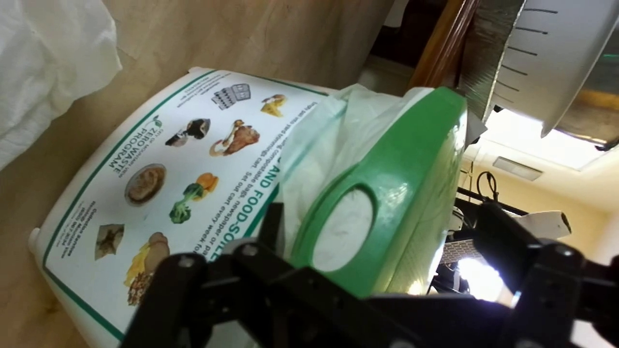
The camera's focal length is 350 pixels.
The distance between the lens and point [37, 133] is 0.197 m.
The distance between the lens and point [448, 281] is 1.903 m.
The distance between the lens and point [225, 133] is 0.228 m.
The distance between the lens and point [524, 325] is 0.075 m.
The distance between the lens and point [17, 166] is 0.210 m.
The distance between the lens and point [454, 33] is 0.480 m.
